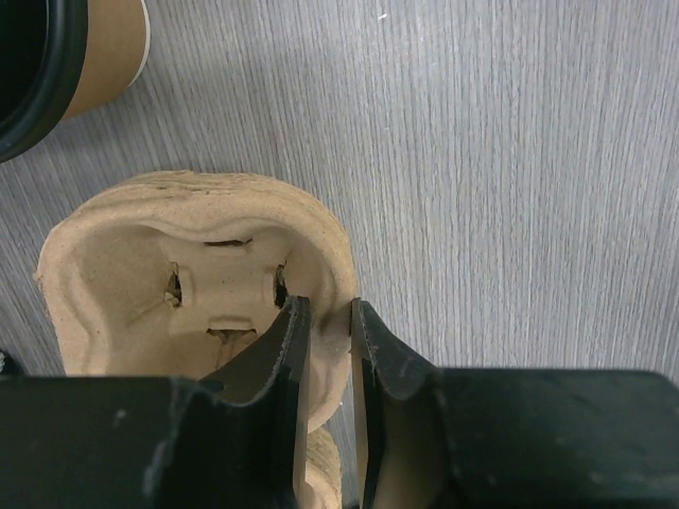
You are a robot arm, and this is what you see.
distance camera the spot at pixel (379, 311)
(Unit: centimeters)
About 22.7 centimeters from the camera.
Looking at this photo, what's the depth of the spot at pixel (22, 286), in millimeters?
Maybe 208 millimeters.
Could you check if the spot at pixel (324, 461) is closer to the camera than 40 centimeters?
yes
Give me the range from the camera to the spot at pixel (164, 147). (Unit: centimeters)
Approximately 18.7 centimeters.
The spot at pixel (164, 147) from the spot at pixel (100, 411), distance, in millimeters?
About 178 millimeters, straight-line.
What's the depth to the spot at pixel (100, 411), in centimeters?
Its depth is about 3.2 centimeters.
